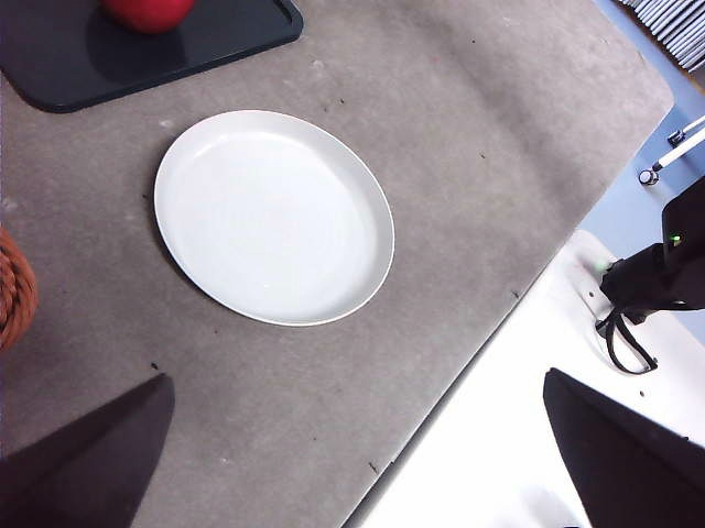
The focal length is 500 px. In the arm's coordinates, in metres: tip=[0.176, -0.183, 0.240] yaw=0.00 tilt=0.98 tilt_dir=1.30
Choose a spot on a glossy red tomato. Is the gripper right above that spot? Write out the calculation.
Glossy red tomato: at (150, 19)
Going straight down, the gripper lands at: (223, 502)
Offset right in the image ≈ -0.113 m
Offset up in the image ≈ 0.333 m
Image right, in the arm's axes = (cos(yaw), sin(yaw)) = (cos(0.00), sin(0.00)) = (1.000, 0.000)
Image up, in the arm's axes = (-sin(yaw), cos(yaw)) = (0.000, 1.000)
Move = offset right * image right + offset up * image up = -0.113 * (1.000, 0.000) + 0.333 * (0.000, 1.000) = (-0.113, 0.333) m
New position = tip + move = (0.176, -0.183) + (-0.113, 0.333) = (0.063, 0.150) m
Distance to move = sqrt((-0.113)^2 + 0.333^2) = 0.352 m
Lined up (within 0.02 m)? 0.352 >= 0.02, so no
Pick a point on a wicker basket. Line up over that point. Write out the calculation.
Wicker basket: at (18, 281)
Going straight down, the gripper lands at: (223, 502)
Offset right in the image ≈ -0.122 m
Offset up in the image ≈ 0.083 m
Image right, in the arm's axes = (cos(yaw), sin(yaw)) = (cos(0.00), sin(0.00)) = (1.000, 0.000)
Image up, in the arm's axes = (-sin(yaw), cos(yaw)) = (0.000, 1.000)
Move = offset right * image right + offset up * image up = -0.122 * (1.000, 0.000) + 0.083 * (0.000, 1.000) = (-0.122, 0.083) m
New position = tip + move = (0.176, -0.183) + (-0.122, 0.083) = (0.054, -0.100) m
Distance to move = sqrt((-0.122)^2 + 0.083^2) = 0.148 m
Lined up before moving (within 0.02 m)? 0.148 >= 0.02, so no
